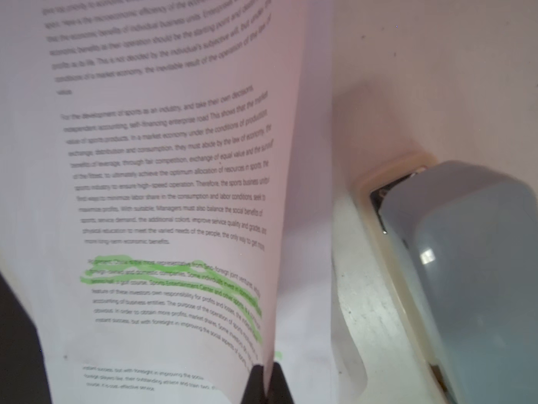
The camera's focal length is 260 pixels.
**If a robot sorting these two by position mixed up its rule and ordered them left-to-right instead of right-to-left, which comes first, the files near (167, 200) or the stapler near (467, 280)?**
the files

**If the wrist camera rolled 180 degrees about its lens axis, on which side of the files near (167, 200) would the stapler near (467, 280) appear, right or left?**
left

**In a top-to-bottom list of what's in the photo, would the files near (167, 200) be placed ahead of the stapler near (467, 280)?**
yes

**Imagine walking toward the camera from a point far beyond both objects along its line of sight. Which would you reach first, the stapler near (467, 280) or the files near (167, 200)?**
the files

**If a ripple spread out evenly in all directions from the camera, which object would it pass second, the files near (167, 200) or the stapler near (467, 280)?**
the files

